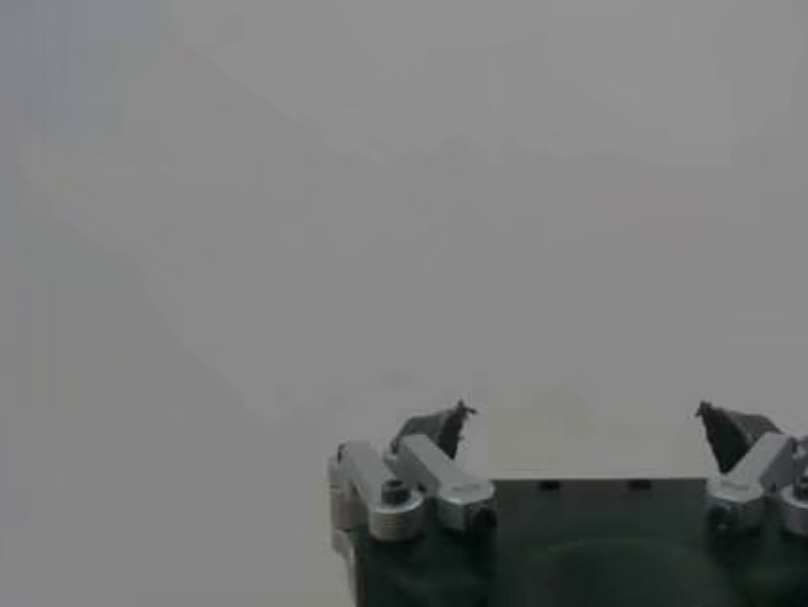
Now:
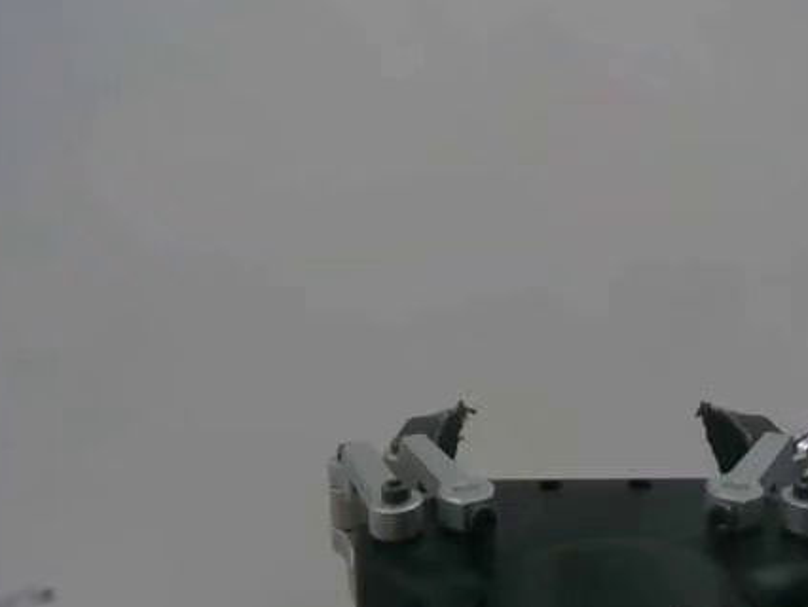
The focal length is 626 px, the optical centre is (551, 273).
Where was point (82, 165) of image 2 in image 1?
[19, 137]
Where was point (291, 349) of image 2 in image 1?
[232, 346]
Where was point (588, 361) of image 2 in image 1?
[541, 377]
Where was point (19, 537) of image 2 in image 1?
out of view
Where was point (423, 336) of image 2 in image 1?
[373, 341]
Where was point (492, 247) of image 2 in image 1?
[450, 254]
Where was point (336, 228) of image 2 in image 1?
[289, 223]
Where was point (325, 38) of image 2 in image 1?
[292, 27]
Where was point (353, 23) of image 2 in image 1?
[323, 14]
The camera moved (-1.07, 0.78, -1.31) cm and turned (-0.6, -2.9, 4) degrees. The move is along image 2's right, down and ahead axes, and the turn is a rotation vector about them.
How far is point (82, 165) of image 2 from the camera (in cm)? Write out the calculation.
In image 1: (19, 137)
Lens distortion: small
Corrected for the turn = (19, 137) rotated by (0.6, 2.9, -4) degrees = (62, 171)
Disparity in x = 62 - 82 = -20 px
Pixels from centre = 62 - 551 = -489 px
Depth = (focal length * move right - pixels from centre * move ahead) / disparity = (626 * (-1.07) - (-489) * (-1.31)) / (-20) = (-669.82 - 640.59) / (-20) = -1310.41 / (-20) = 65.5 cm
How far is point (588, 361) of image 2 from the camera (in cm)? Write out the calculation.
In image 1: (541, 377)
Lens distortion: small
Corrected for the turn = (541, 377) rotated by (0.6, 2.9, -4) degrees = (580, 370)
Disparity in y = 370 - 361 = 9 px, too small to triangulate
Depth by eye: about 68.1 cm
